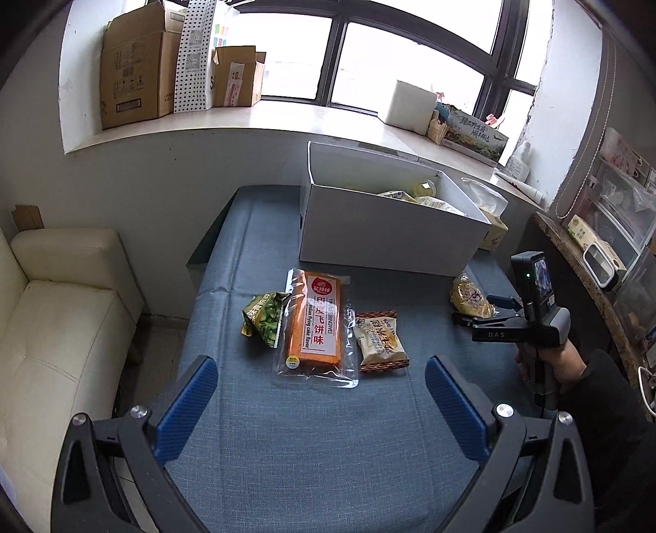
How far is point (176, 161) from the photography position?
0.432 metres

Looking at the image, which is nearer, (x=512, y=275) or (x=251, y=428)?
(x=251, y=428)

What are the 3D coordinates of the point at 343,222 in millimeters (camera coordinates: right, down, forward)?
(26, -79, 318)

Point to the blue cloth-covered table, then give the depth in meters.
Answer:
(288, 450), 0.192 meters

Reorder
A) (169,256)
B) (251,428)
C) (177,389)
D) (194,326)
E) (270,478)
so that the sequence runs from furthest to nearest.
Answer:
(169,256), (194,326), (251,428), (270,478), (177,389)

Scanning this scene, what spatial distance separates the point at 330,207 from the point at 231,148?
0.989 feet

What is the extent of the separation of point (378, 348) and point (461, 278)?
0.715 feet

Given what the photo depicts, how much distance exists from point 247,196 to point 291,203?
0.303 feet

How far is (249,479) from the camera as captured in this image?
16.5 cm

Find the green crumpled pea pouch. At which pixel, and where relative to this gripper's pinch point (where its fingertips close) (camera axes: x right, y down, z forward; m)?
(264, 314), offset (-0.059, -0.005, 0.117)

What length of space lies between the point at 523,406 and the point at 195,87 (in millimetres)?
1030

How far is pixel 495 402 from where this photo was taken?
9.85 inches

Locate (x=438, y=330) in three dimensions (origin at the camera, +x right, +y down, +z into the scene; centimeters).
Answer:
(15.9, 6.4, 32.0)

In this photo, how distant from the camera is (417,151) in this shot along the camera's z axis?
19.99 inches

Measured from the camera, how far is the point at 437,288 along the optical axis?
1.243 feet

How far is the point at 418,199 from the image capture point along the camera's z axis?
0.454 m

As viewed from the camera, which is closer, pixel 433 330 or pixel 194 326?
pixel 194 326

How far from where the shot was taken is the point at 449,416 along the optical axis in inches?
3.20

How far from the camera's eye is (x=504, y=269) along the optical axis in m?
0.758

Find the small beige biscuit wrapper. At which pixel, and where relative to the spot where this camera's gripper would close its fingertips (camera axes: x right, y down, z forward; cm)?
(379, 337), offset (6.2, 2.5, 14.3)

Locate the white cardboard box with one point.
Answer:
[386,241]

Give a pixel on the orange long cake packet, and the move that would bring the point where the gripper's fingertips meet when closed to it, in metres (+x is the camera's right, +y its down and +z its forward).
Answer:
[313, 323], offset (-0.011, 0.008, 0.147)
